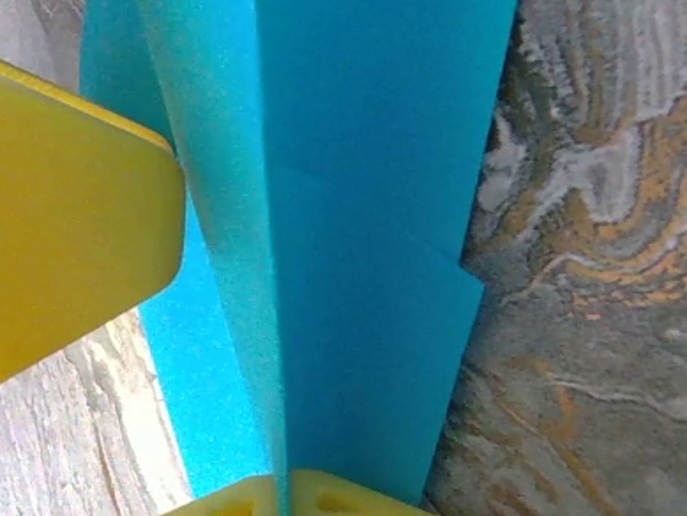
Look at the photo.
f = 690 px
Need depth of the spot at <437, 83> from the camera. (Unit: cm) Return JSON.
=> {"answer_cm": 7.3}
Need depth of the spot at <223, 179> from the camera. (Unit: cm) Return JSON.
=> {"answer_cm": 9.1}
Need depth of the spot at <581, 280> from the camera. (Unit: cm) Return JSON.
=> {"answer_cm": 7.0}
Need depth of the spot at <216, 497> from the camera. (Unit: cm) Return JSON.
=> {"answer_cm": 8.2}
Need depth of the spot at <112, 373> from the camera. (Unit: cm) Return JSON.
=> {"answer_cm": 13.9}
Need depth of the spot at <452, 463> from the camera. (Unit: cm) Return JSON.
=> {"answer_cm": 8.3}
